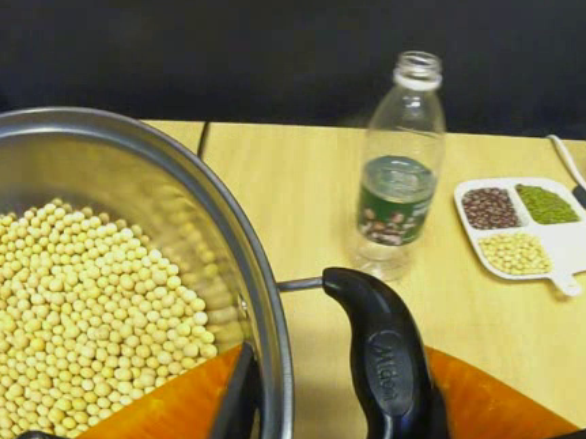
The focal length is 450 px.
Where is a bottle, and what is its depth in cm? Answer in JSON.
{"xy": [403, 137], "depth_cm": 29.1}
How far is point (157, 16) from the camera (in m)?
0.554
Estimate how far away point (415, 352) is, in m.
0.121
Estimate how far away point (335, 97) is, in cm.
64.5
